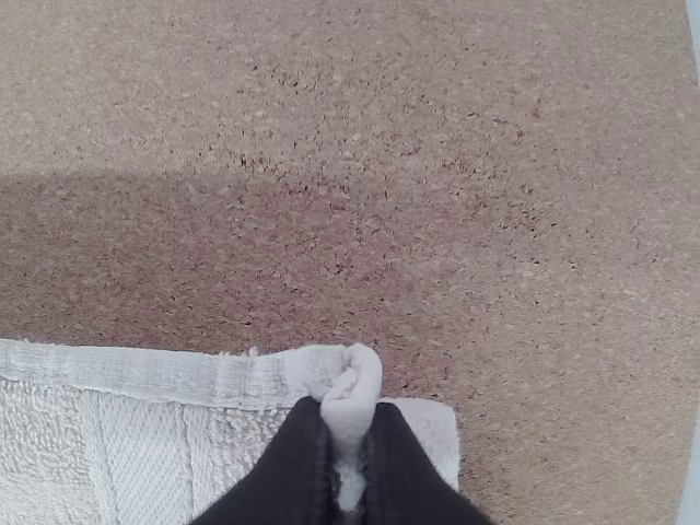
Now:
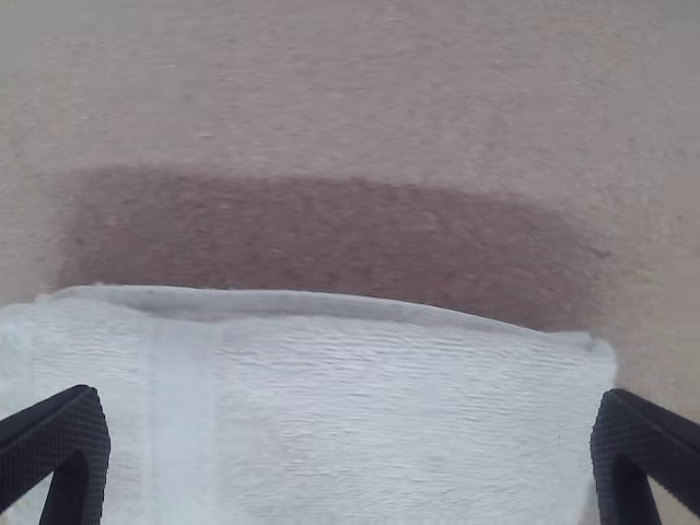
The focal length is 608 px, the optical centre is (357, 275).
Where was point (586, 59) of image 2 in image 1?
out of view
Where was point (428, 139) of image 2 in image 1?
[44, 30]
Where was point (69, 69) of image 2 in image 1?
out of view
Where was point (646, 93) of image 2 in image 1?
out of view
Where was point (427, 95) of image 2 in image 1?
out of view
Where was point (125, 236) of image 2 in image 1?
out of view
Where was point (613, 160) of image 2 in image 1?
[277, 22]
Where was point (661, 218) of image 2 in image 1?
[356, 99]
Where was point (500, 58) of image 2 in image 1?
out of view
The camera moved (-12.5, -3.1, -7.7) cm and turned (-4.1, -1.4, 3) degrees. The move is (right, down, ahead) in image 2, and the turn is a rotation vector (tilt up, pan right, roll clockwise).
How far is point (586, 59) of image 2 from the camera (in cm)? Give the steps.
Match in image 1: out of view, so can't triangulate
Estimated depth ≈ 22.1 cm
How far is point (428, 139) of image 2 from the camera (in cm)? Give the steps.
Match in image 1: (44, 30)
Lens distortion: too large to triangulate
Estimated depth ≈ 22.2 cm
